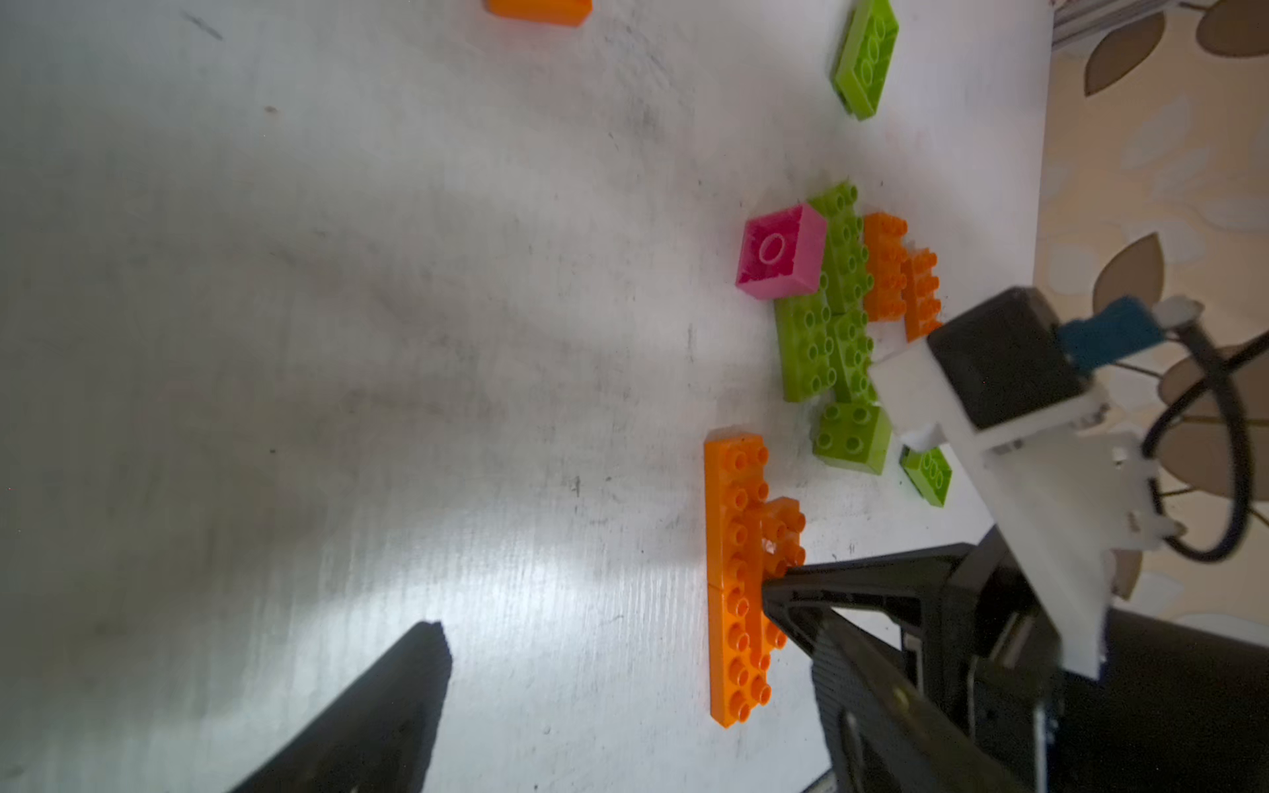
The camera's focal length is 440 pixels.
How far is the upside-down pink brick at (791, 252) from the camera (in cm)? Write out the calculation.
True span ≈ 3.7 cm
Edges: (742, 245), (823, 258)
Apparent span = √((823 - 742)² + (258 - 245)²) = 82 px
Depth = focal length · true span / apparent span = 440 · 3.7 / 82 = 19.9 cm
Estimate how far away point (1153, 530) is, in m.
0.12
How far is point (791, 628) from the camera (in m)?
0.20
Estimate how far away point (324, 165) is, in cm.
11.2
